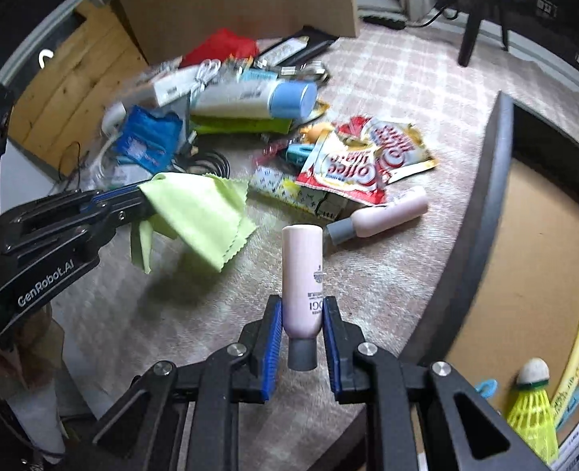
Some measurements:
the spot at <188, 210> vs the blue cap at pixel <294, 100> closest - The spot at <188, 210>
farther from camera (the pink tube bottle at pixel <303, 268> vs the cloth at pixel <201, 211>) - The cloth
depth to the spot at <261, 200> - 19.2 cm
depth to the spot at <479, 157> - 14.7 cm
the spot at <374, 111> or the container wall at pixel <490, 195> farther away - The spot at <374, 111>
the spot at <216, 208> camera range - 15.7 cm
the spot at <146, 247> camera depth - 14.2 cm
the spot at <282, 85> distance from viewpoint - 18.2 cm
